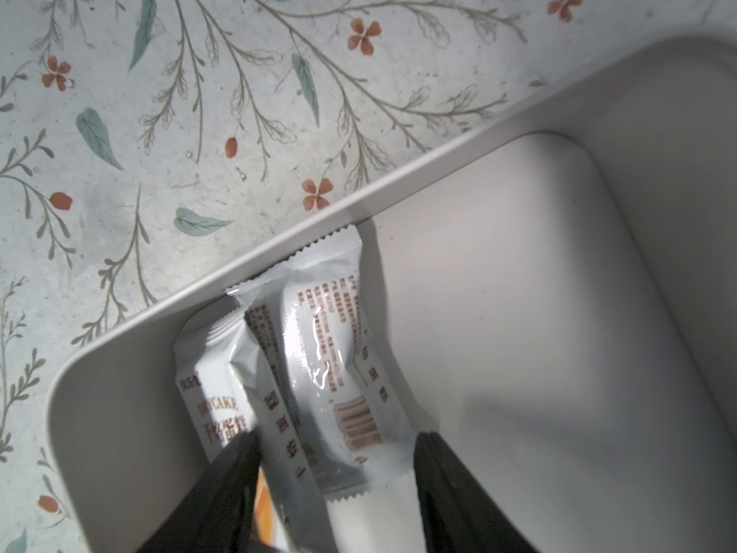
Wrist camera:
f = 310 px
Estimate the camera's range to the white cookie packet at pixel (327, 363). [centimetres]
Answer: 10.1
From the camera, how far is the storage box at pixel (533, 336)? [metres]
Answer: 0.127
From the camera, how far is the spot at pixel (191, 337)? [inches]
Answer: 4.3
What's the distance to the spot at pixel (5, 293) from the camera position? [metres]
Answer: 0.132
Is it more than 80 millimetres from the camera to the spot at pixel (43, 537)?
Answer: yep
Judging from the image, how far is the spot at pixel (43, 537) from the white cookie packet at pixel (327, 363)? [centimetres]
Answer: 17.0
